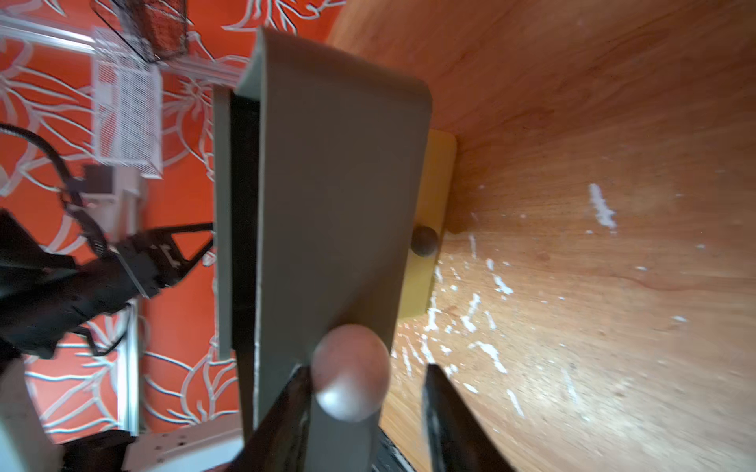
1. left/right distance from the fingertips to the round knob at x=351, y=384
In cm, please.
left 0.7 centimetres
